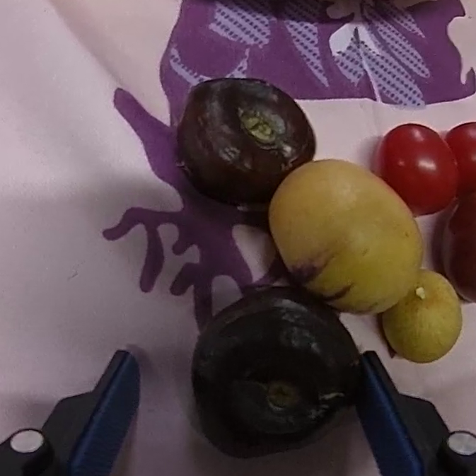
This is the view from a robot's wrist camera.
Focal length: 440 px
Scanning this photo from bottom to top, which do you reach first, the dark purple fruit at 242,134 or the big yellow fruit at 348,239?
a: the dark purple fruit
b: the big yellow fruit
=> b
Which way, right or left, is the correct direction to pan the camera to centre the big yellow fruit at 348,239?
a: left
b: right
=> b
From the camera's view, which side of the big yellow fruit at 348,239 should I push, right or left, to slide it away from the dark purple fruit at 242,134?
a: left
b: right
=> a
